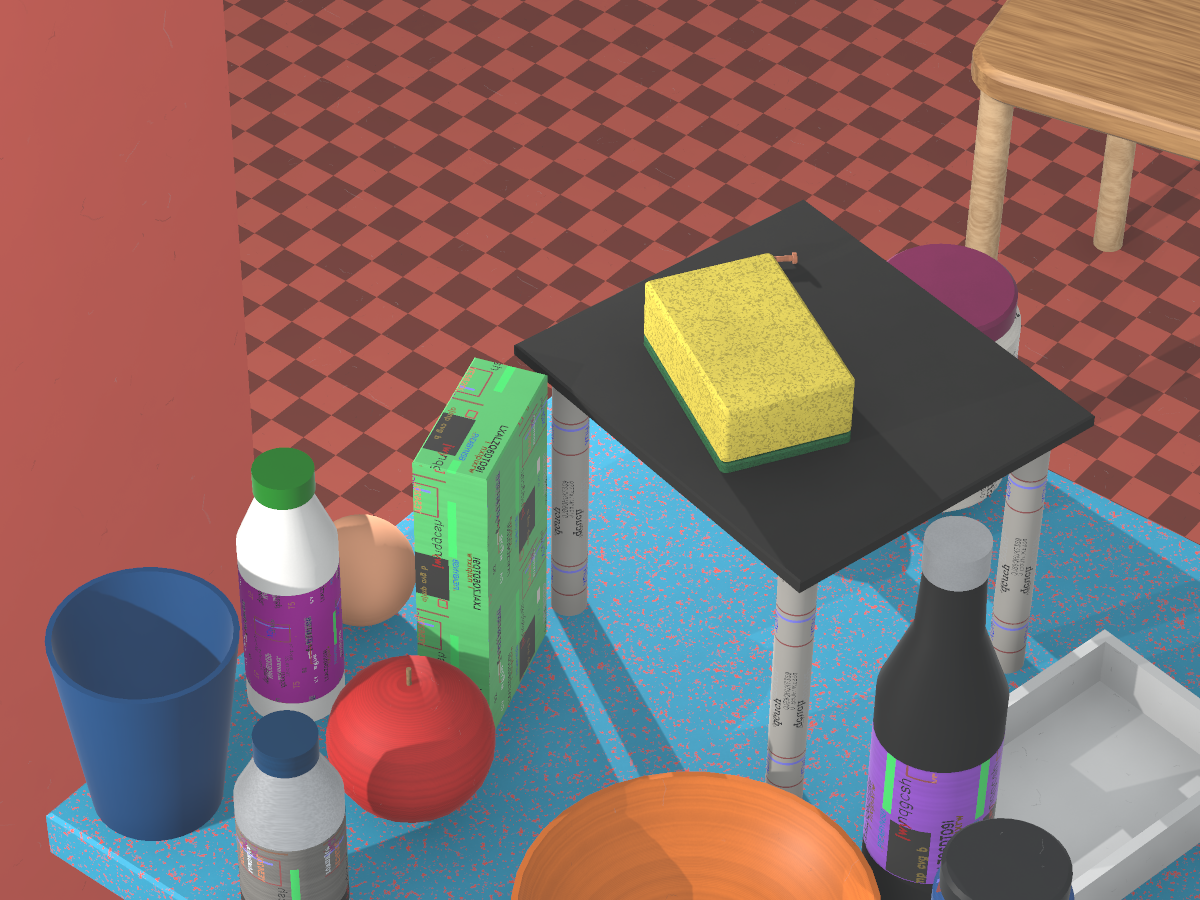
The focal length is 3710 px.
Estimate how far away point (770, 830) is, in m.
1.76
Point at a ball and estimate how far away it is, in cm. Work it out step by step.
Location: (373, 569)
Endpoints: (371, 515), (381, 621)
Size in the image = √((381 - 371)² + (621 - 515)²) = 106 px
Actual size ≈ 5.4 cm
Depth = focal length · actual size / size in the image = 3710 · 5.4 / 106 = 189.0 cm
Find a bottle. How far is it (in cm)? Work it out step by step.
Location: (290, 815)
Endpoints: (234, 809), (344, 803)
Size in the image = √((344 - 234)² + (809 - 803)²) = 110 px
Actual size ≈ 5.0 cm
Depth = focal length · actual size / size in the image = 3710 · 5.0 / 110 = 168.6 cm
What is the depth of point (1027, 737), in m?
1.84
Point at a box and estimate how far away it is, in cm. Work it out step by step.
Location: (484, 529)
Endpoints: (479, 359), (479, 688)
Size in the image = 688 - 359 = 329 px
Actual size ≈ 16.3 cm
Depth = focal length · actual size / size in the image = 3710 · 16.3 / 329 = 183.8 cm
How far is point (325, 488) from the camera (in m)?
3.28
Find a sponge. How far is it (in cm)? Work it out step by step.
Location: (748, 362)
Endpoints: (679, 403), (815, 321)
Size in the image = √((815 - 679)² + (403 - 321)²) = 159 px
Actual size ≈ 7.5 cm
Depth = focal length · actual size / size in the image = 3710 · 7.5 / 159 = 175.0 cm
